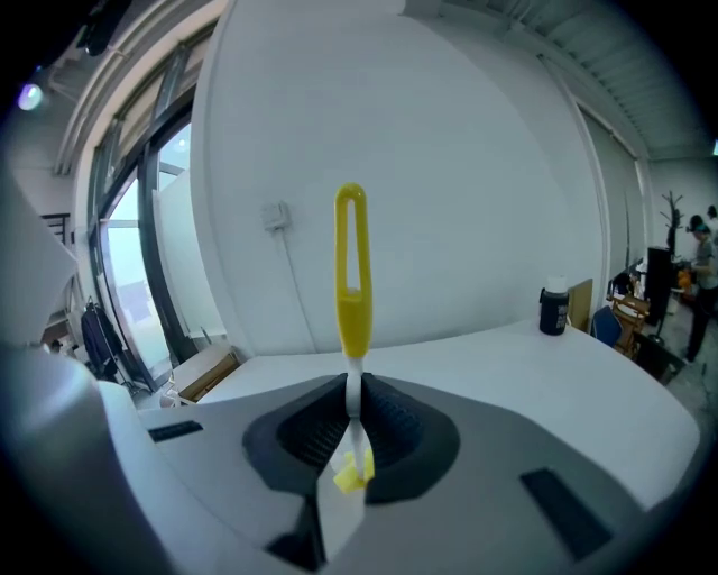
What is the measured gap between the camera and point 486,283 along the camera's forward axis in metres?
0.51

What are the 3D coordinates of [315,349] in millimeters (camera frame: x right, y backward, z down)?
(-161, -613, 225)

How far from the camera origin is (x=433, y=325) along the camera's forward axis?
0.55m

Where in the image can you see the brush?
[350, 285]

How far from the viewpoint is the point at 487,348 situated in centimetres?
37.6

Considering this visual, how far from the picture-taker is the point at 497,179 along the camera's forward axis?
1.422 feet

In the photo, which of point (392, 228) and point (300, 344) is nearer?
point (392, 228)

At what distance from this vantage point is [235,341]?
60.0 cm

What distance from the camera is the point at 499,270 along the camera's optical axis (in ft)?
1.65

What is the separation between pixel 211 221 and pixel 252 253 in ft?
0.75

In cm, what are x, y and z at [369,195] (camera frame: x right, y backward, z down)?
(3.4, -47.4, -28.6)

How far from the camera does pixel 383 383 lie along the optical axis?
0.09 metres

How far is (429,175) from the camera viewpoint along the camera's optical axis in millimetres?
449

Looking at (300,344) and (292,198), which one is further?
(300,344)

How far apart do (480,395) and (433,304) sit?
1.059 feet

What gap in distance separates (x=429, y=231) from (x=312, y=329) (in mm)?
515

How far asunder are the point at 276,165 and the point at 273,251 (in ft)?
0.96

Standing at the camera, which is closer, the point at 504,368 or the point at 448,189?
the point at 504,368

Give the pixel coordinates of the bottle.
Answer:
[551,308]
